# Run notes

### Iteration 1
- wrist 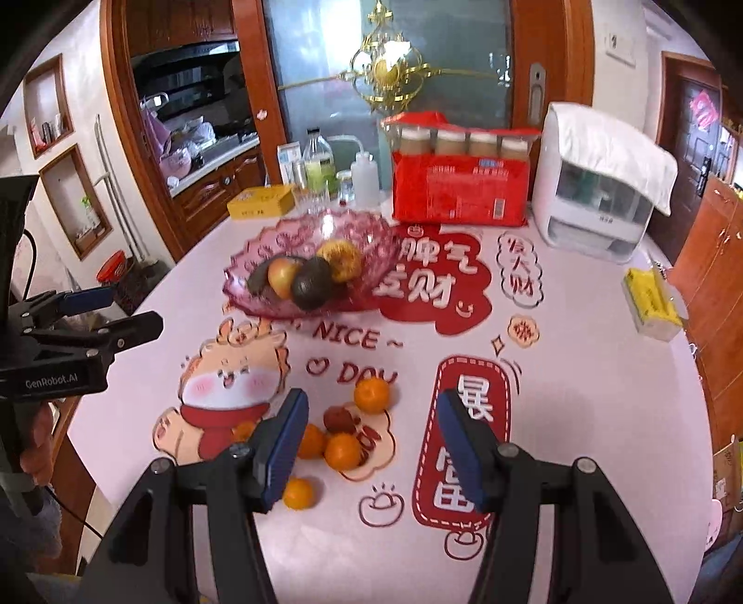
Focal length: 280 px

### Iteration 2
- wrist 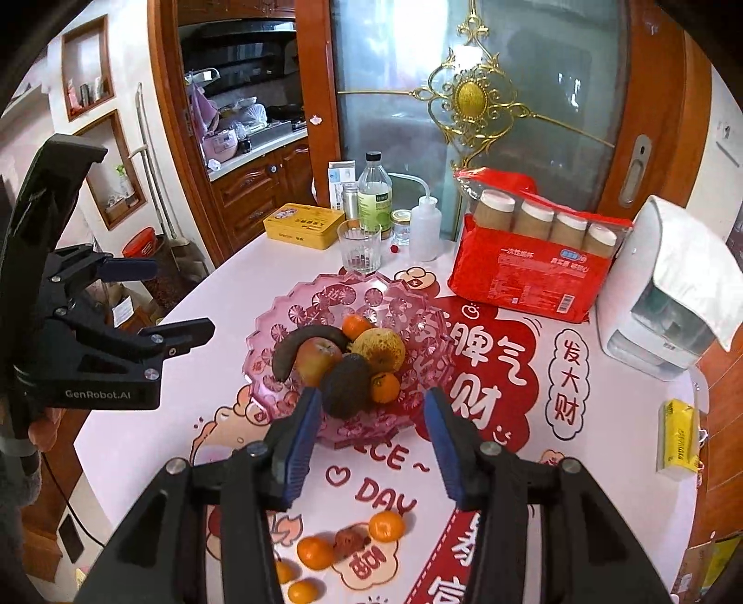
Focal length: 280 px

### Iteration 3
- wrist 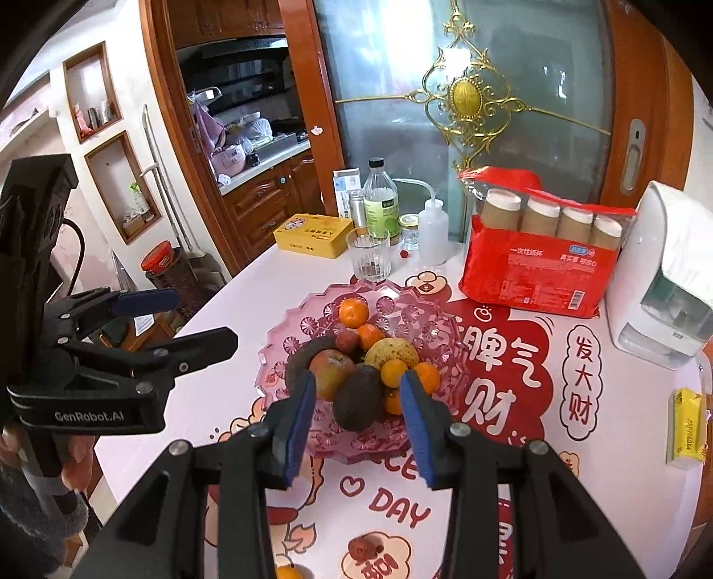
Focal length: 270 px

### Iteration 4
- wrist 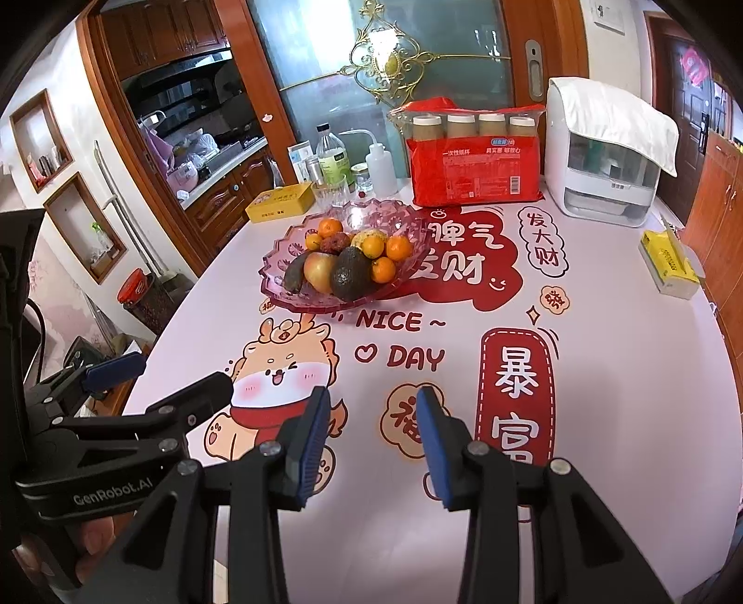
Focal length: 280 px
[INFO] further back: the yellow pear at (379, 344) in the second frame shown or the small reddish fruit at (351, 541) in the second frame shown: The yellow pear.
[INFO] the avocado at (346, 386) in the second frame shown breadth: 6.0 cm.
